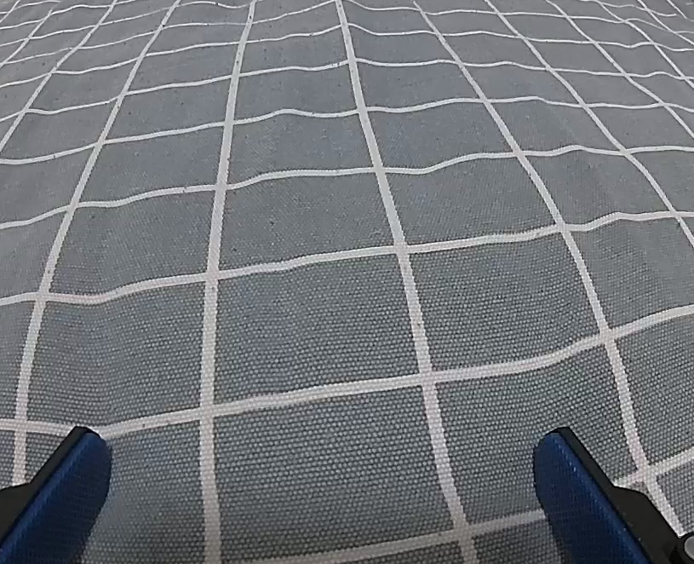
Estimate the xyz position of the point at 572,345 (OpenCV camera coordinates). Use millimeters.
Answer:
(56, 15, 121)

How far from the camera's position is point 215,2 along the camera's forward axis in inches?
10.91

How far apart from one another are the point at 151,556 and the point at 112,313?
64 millimetres

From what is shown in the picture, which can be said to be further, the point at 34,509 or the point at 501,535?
the point at 501,535

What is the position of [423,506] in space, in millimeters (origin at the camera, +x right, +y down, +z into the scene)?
(15, 44, 96)

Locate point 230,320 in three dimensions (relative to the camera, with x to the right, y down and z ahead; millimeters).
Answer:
(-28, 9, 125)

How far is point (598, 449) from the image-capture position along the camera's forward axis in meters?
0.103

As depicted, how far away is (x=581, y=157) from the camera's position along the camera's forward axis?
17.4cm

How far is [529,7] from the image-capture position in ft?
0.954

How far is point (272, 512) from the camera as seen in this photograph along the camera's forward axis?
94 millimetres

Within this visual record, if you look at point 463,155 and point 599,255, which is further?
point 463,155

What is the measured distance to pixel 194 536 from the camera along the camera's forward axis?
0.295 feet

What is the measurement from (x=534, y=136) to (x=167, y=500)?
0.552 ft

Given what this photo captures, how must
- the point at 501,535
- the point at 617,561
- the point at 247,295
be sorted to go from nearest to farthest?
1. the point at 617,561
2. the point at 501,535
3. the point at 247,295

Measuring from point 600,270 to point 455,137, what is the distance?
0.236 ft

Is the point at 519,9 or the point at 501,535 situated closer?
the point at 501,535

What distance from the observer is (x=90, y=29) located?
263 millimetres

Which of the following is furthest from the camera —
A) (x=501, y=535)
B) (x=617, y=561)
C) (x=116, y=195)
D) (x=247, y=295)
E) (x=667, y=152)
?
(x=667, y=152)

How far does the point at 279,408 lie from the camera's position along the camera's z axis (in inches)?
4.32

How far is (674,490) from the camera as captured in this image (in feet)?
0.312

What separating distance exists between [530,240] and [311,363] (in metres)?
0.073

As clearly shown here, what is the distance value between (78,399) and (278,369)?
4.8 cm
